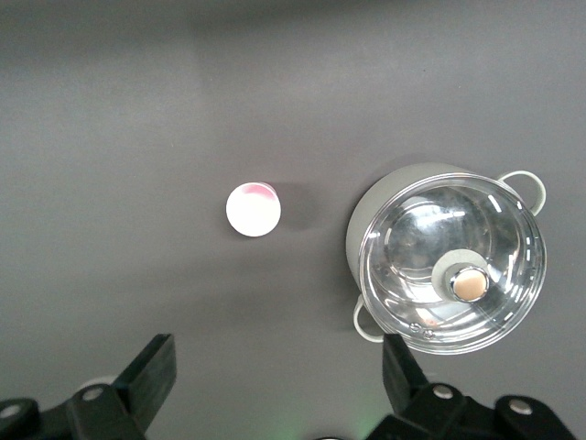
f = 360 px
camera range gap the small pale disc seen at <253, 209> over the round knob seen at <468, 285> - 11.6 centimeters
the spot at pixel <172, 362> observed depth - 15.1 centimeters
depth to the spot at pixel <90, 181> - 57.2 centimeters
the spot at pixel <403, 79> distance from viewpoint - 53.3 centimeters
